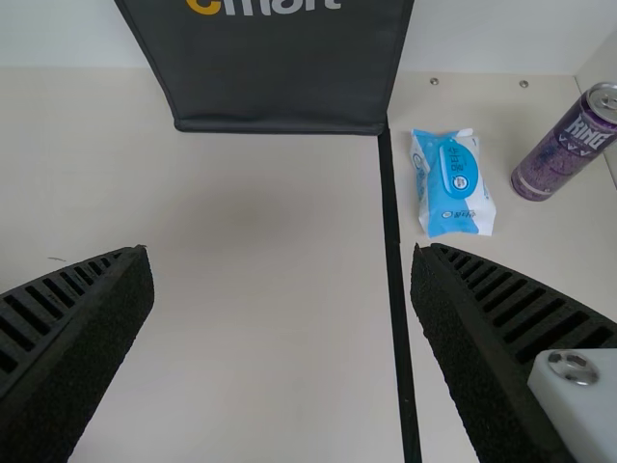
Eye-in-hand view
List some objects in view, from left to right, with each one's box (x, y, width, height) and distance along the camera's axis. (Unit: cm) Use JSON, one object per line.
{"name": "black emart bag", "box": [115, 0, 298, 135], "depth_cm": 43.3}
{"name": "blue wet wipes pack", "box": [411, 129, 85, 109], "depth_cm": 44.1}
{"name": "purple beverage can", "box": [511, 83, 106, 119], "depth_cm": 37.5}

